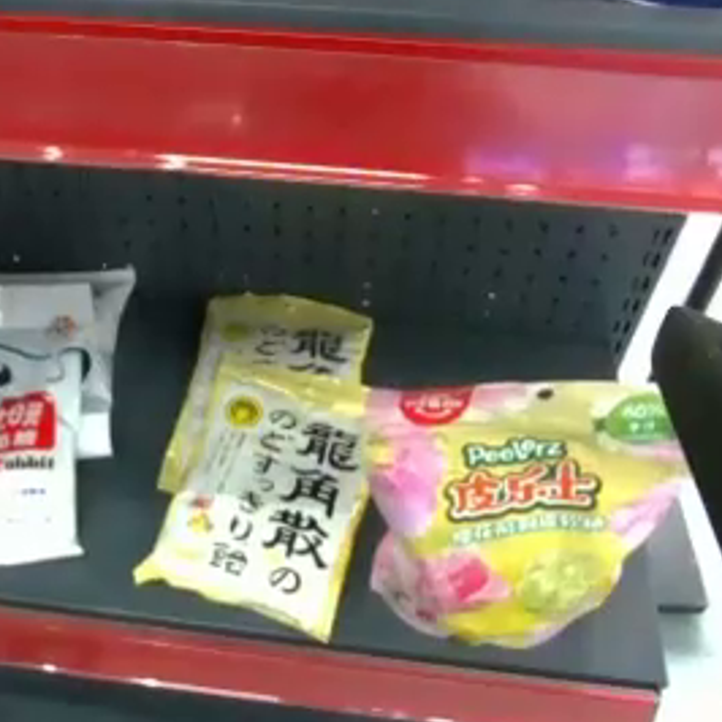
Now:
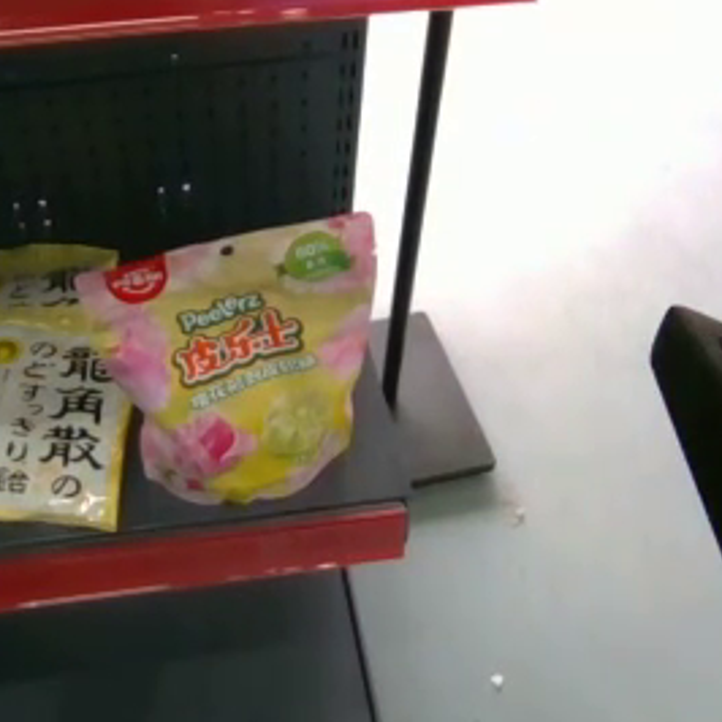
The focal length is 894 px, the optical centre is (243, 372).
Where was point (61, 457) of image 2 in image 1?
[285, 545]
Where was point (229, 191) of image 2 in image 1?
[507, 281]
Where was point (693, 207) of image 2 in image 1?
out of view
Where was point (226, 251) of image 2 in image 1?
[544, 394]
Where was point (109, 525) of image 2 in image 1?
[322, 633]
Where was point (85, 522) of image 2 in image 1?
[298, 623]
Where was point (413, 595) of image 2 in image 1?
out of view
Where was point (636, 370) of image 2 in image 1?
out of view
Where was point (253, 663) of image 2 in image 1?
out of view
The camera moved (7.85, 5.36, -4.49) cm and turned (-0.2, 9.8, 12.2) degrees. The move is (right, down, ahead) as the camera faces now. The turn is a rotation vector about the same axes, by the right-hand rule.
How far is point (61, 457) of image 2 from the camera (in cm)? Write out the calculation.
In image 1: (285, 545)
Lens distortion: small
Without the rotation = (285, 545) rotated by (0.2, -9.8, -12.2) degrees = (168, 546)
Disparity in x = 168 - 61 = 107 px
Pixels from centre = 168 - 243 = -75 px
Depth = (focal length · move right - pixels from centre · move ahead) / disparity = (894 · 7.85 - (-75) · (-4.49)) / 107 = (7017.9 - 336.75) / 107 = 6681.15 / 107 = 62.4 cm
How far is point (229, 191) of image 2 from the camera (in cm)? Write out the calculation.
In image 1: (507, 281)
Lens distortion: small
Without the rotation = (507, 281) rotated by (0.2, -9.8, -12.2) degrees = (324, 245)
Disparity in x = 324 - 229 = 95 px
Pixels from centre = 324 - 243 = 81 px
Depth = (focal length · move right - pixels from centre · move ahead) / disparity = (894 · 7.85 - 81 · (-4.49)) / 95 = (7017.9 - (-363.69)) / 95 = 7381.59 / 95 = 77.7 cm
